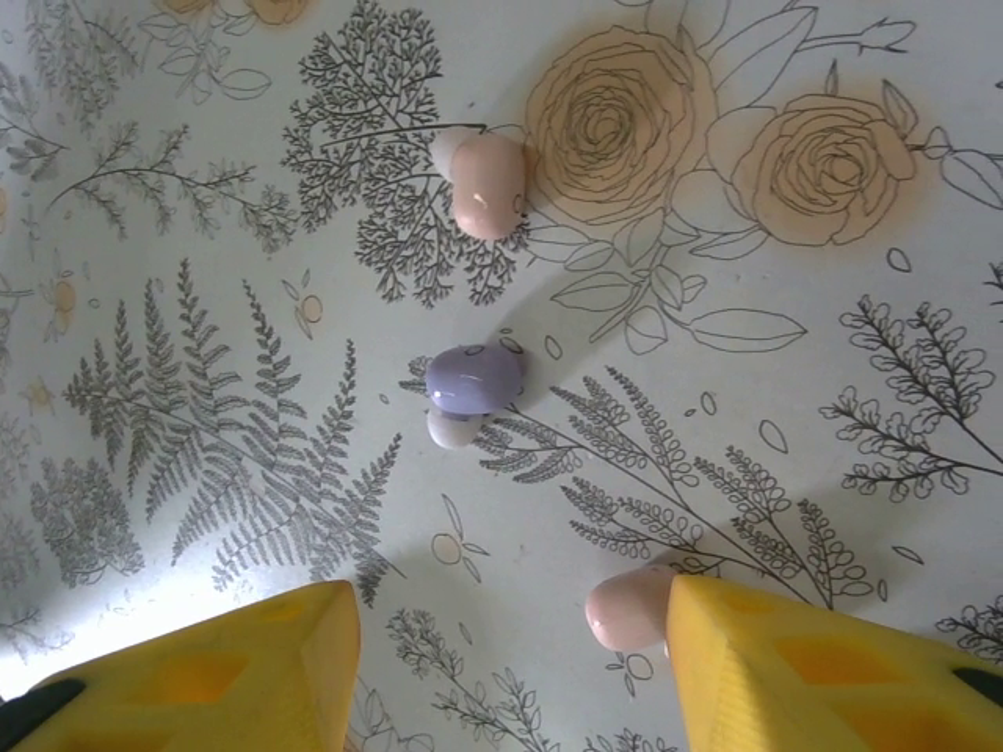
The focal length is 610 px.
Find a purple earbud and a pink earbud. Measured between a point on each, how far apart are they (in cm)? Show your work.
Purple earbud: at (475, 381), depth ≈ 12.9 cm
Pink earbud: at (627, 608), depth ≈ 12.1 cm
Gap across the image ≈ 5.4 cm
Depth gap = 12.9 - 12.1 = 0.8 cm
Total distance = sqrt(gap across the image^2 + depth gap^2) = sqrt(5.4^2 + 0.8^2) = 5.5 cm
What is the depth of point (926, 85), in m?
0.099
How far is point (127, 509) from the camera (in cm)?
21.7
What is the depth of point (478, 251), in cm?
14.1
